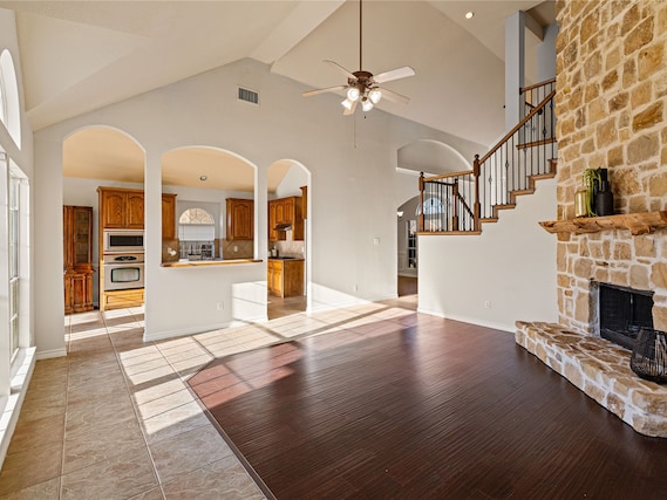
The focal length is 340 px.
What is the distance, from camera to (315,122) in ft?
21.5

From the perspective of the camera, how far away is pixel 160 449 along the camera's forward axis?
2378mm

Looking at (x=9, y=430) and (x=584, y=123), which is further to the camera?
(x=584, y=123)

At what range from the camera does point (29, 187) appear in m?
3.66

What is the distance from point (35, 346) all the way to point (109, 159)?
396 cm

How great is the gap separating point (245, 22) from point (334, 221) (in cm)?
379

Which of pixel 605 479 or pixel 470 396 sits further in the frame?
pixel 470 396

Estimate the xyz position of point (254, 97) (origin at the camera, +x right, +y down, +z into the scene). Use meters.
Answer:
(-1.30, -2.51, 5.66)

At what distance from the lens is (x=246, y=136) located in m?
5.59

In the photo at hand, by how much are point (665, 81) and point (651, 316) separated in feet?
6.66

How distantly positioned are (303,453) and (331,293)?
15.3 feet

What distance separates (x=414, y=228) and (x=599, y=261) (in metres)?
9.23

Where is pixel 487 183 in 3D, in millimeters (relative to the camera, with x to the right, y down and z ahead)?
(4416, -1924, 10035)

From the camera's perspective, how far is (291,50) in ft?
18.1

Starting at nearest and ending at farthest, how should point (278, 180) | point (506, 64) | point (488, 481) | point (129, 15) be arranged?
1. point (488, 481)
2. point (129, 15)
3. point (506, 64)
4. point (278, 180)

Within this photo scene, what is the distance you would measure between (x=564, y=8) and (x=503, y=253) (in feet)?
10.4

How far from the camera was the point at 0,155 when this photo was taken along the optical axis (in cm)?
251

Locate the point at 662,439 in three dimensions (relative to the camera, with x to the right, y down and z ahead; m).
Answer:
(2.31, 1.33, 2.47)

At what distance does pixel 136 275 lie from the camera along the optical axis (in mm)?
7173

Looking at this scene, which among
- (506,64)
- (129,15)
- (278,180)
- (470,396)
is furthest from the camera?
(278,180)

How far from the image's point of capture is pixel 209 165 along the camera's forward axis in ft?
24.4

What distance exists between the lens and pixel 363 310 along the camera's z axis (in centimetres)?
677

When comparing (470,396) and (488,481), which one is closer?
(488,481)
